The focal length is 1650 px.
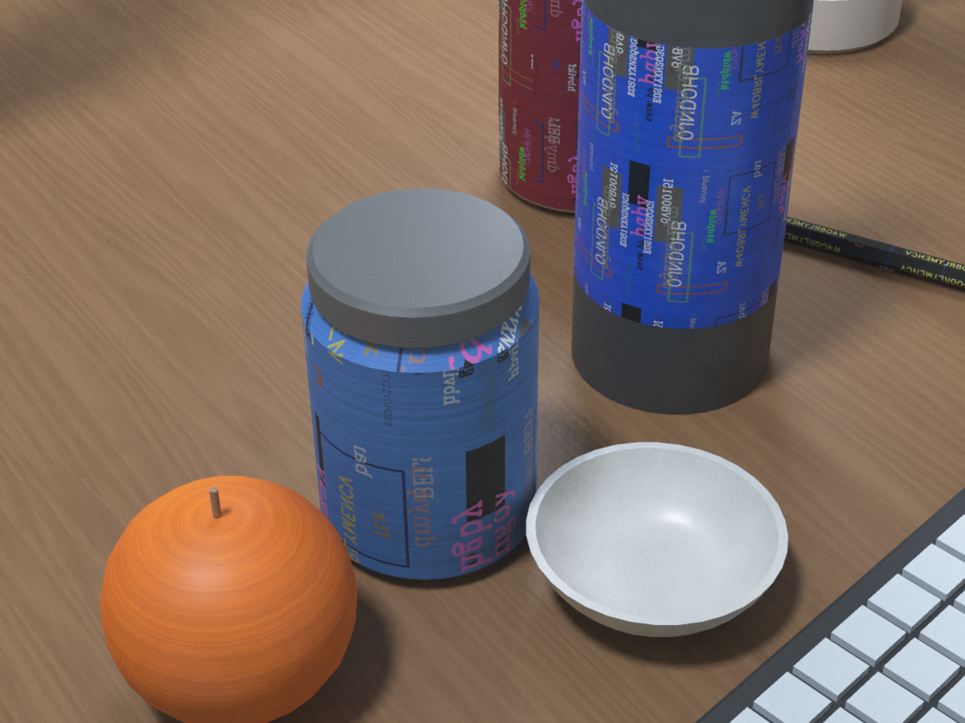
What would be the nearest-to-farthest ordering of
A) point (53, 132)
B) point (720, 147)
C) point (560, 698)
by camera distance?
point (560, 698) < point (720, 147) < point (53, 132)

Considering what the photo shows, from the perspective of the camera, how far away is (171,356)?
63.8 cm

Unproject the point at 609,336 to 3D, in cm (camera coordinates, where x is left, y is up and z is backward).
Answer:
(-4.6, 0.9, -59.8)

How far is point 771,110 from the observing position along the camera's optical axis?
537 mm

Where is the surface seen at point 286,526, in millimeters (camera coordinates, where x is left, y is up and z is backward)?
(56, -47, -470)

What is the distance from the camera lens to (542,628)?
526mm

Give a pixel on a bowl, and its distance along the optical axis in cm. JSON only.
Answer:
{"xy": [656, 537], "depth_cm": 55.2}

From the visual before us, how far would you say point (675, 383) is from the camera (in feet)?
1.965

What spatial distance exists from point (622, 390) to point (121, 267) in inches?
8.73

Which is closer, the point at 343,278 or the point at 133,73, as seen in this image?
the point at 343,278

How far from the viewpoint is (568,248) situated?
694 millimetres

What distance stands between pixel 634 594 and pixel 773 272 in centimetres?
13.4

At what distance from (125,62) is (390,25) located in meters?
0.137

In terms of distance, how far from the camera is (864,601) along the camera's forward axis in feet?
1.690

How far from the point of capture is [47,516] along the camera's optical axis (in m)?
0.568

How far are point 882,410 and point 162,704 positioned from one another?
288mm

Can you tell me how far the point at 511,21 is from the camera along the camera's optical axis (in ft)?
2.204

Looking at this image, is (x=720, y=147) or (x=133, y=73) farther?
(x=133, y=73)
